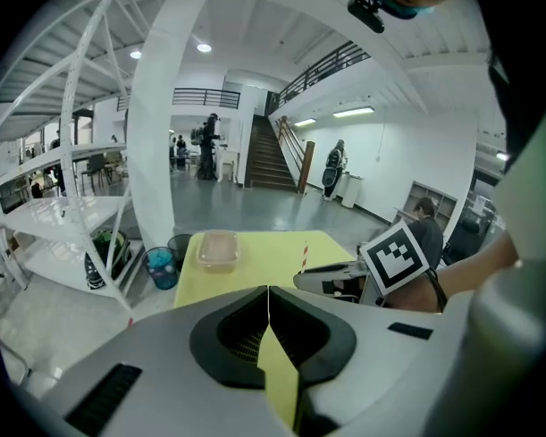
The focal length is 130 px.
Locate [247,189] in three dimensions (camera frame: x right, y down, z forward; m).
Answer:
(-0.549, -0.610, 2.799)

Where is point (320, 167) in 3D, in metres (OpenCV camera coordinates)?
(1.557, -1.667, 4.155)

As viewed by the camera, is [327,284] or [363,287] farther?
[327,284]

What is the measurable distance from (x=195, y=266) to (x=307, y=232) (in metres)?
0.53

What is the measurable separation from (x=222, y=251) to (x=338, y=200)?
143.40 inches

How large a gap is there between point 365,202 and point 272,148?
3205 mm

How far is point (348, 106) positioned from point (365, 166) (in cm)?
163.2

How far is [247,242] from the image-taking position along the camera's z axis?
0.51 metres

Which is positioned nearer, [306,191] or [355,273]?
[355,273]

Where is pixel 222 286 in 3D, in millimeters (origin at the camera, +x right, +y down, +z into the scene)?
(-129, 178, 317)

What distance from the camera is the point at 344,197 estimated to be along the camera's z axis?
3.00 m

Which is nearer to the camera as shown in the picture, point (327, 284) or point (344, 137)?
point (327, 284)

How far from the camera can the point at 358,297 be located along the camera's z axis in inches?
6.07

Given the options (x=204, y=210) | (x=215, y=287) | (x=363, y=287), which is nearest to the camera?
(x=363, y=287)

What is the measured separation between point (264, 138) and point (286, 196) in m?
2.87

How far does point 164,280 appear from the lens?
807mm

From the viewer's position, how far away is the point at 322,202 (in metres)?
2.96

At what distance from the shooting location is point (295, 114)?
390.0 cm

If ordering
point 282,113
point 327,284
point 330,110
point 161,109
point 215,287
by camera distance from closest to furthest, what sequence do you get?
point 327,284 → point 215,287 → point 161,109 → point 330,110 → point 282,113

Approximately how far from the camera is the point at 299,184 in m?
3.28

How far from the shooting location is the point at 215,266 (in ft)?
1.08

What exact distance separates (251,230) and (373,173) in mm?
3023

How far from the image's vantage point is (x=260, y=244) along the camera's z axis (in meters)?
0.52
